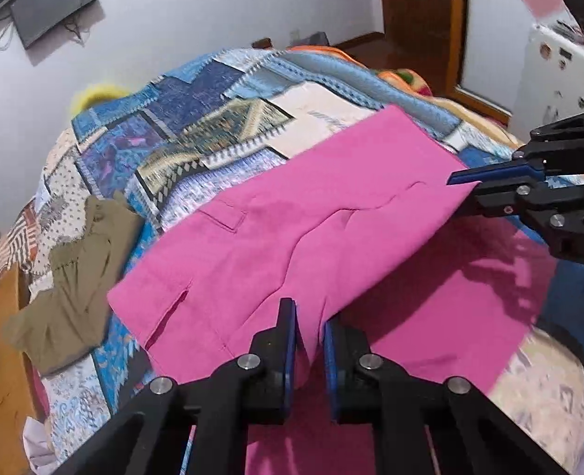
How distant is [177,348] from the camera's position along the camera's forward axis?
0.464 feet

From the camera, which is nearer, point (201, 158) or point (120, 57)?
point (201, 158)

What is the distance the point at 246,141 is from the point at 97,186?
36.9 cm

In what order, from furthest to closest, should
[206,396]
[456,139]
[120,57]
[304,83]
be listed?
[120,57] > [304,83] > [456,139] > [206,396]

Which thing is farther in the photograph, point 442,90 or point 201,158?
point 442,90

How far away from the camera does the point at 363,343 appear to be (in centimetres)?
8.4

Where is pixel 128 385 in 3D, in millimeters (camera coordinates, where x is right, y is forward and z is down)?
(-139, 189, 124)

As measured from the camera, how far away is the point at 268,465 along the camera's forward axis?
0.356 ft

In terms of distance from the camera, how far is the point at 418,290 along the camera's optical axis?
0.510 ft

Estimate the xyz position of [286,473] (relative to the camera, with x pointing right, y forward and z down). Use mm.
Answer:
(-5, 105, 116)

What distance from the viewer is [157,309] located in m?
0.153

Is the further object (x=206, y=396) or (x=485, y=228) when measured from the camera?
(x=485, y=228)

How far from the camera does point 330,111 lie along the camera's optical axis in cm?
40.0

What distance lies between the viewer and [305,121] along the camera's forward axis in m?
0.390

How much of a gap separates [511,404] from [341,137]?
24.7cm

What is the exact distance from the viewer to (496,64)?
0.853 m

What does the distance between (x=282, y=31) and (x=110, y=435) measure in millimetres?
1967

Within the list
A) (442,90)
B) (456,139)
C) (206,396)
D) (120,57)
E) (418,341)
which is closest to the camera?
(206,396)

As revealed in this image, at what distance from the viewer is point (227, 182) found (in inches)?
11.93

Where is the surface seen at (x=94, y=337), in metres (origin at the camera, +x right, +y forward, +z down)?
(-0.274, 0.307, 0.138)

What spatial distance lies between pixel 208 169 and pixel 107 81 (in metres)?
1.271

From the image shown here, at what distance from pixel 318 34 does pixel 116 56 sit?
1145 mm

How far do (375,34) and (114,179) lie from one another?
92.02 inches
